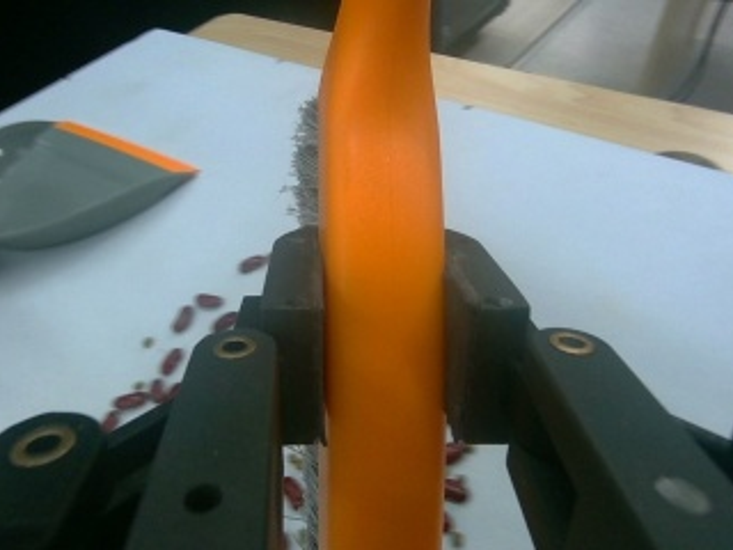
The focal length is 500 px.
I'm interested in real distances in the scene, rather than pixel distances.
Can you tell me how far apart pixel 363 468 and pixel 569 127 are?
0.387 metres

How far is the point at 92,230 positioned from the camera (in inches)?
12.92

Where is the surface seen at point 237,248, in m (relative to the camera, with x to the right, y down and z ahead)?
(-0.083, -0.017, 0.313)

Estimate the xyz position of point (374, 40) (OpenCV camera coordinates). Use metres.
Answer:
(0.001, -0.035, 0.074)

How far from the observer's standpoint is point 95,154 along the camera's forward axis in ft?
1.279

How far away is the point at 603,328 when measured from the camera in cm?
25.3

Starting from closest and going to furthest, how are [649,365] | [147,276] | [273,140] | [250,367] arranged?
[250,367] < [649,365] < [147,276] < [273,140]

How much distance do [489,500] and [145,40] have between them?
1.895 feet

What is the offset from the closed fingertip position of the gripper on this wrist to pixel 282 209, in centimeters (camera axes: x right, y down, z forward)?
(-5.9, -5.1, 22.2)

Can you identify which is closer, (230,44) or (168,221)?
(168,221)

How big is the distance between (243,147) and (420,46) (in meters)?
0.334

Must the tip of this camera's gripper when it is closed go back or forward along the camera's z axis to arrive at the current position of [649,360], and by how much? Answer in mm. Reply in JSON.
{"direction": "forward", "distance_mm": 127}

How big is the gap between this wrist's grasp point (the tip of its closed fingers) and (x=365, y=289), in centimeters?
4.0

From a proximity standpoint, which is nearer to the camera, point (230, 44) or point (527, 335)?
point (527, 335)

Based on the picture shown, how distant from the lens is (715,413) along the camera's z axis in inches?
8.71

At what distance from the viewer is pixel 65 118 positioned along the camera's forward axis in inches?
17.53

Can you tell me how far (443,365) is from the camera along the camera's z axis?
0.077 m

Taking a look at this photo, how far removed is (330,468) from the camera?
0.246ft

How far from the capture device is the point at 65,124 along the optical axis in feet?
1.392

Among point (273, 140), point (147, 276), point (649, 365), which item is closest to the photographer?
point (649, 365)

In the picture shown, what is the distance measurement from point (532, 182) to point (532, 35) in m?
1.811

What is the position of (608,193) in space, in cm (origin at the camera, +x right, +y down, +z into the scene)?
(14.9, -5.0, 31.7)

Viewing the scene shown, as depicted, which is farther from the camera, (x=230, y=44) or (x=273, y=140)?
(x=230, y=44)

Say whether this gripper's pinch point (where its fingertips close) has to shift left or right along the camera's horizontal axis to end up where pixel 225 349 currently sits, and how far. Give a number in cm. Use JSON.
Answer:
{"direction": "left", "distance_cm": 2.2}

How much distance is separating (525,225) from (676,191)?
0.315ft

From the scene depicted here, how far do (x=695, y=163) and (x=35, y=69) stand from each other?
3.123ft

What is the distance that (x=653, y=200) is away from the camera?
1.015 feet
